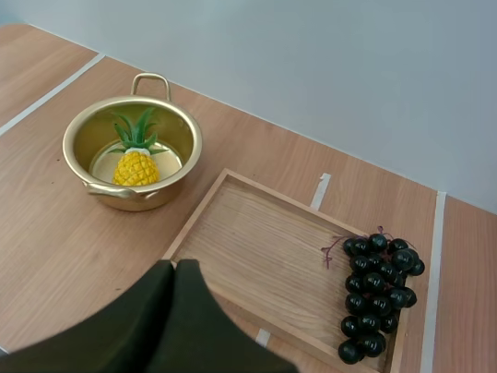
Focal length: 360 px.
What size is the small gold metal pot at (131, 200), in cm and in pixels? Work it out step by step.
Actual size ≈ 16.3 cm
Edge pixels: (102, 100), (171, 199)
Size in the image = sqrt((171 - 102)^2 + (199 - 100)^2) = 121 px
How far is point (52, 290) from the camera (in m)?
0.38
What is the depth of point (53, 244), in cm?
41.8
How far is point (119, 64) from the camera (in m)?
0.65
